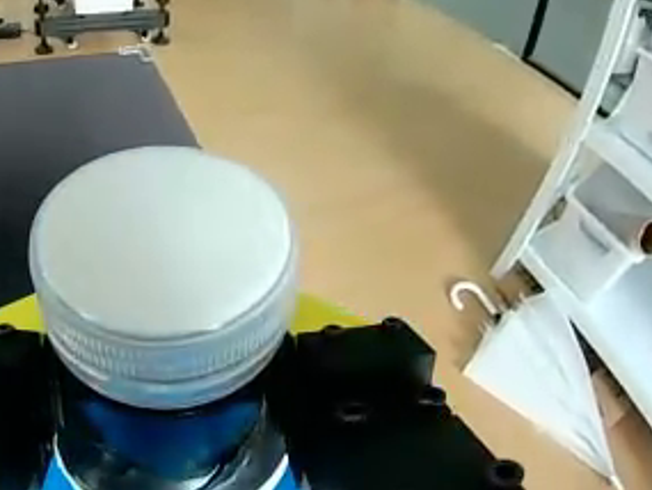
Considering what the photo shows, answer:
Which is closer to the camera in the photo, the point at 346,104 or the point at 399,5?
the point at 346,104

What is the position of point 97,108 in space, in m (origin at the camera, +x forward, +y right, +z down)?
(0.426, -0.225, -0.131)

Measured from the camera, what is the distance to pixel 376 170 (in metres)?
1.83

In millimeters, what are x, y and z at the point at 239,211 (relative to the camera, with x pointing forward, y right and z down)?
(79, -14, -5)

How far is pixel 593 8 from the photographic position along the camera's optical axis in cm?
253.6

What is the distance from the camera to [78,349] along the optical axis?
0.219ft

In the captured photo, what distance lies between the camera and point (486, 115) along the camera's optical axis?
92.66 inches

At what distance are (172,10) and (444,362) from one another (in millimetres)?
2449

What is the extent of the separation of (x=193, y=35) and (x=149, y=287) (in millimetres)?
2602

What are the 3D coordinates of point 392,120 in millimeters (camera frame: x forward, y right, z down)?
(2124, 309, -540)

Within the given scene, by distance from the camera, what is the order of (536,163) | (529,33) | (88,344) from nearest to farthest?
1. (88,344)
2. (536,163)
3. (529,33)

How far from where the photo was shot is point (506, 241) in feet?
5.57

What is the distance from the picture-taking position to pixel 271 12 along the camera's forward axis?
9.039 feet

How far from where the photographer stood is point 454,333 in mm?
1367

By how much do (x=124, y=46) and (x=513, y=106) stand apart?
2.12m

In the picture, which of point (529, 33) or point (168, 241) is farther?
point (529, 33)

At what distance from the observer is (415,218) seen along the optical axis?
1685 millimetres

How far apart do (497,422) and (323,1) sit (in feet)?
9.60

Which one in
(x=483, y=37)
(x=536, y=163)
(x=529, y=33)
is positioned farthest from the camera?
(x=483, y=37)

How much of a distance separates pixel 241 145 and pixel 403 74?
1160 mm

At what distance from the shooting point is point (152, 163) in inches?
3.23

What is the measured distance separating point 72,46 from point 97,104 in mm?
1976

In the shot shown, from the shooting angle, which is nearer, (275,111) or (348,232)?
(348,232)
